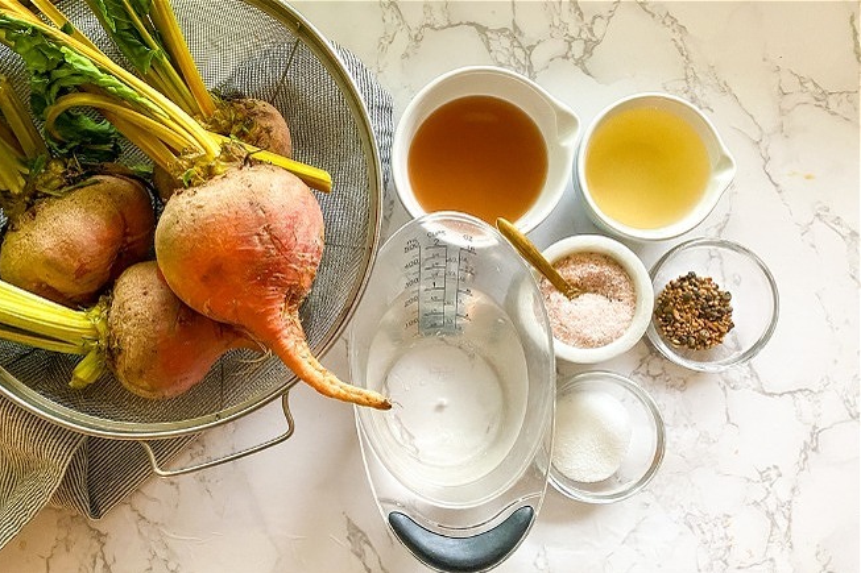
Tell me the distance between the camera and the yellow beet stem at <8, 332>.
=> 26.2 in
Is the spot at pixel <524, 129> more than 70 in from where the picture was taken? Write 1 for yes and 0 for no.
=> 0
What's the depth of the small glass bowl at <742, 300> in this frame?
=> 30.7 in
